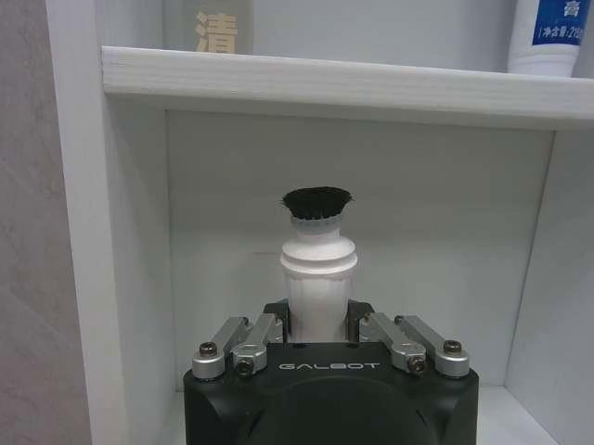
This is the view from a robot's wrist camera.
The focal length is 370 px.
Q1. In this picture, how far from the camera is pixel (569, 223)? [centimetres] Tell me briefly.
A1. That's 24.8 cm.

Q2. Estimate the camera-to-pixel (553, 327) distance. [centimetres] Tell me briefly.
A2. I'd estimate 25.9 cm.

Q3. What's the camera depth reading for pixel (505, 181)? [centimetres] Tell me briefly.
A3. About 26.7 cm.

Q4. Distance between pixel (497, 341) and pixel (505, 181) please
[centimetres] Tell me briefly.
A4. It's about 13.3 cm.

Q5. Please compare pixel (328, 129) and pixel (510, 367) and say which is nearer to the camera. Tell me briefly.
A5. Pixel (328, 129).

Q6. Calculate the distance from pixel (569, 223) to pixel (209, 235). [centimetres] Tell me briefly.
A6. It comes to 24.9 cm.

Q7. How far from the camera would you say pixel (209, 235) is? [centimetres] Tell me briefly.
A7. 25.7 cm.

